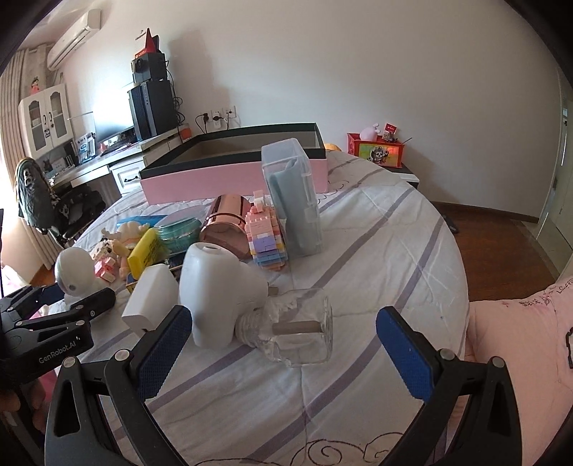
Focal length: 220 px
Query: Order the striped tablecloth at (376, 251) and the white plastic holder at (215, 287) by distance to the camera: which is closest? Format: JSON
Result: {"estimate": "white plastic holder"}
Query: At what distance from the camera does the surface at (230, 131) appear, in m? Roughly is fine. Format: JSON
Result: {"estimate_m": 0.44}
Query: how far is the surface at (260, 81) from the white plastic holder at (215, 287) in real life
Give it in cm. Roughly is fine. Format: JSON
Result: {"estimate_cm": 146}
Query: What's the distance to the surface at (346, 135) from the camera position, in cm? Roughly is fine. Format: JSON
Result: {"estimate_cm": 129}
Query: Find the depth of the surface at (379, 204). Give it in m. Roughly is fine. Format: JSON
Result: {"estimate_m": 0.24}
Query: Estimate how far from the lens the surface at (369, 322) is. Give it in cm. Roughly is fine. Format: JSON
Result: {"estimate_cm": 13}
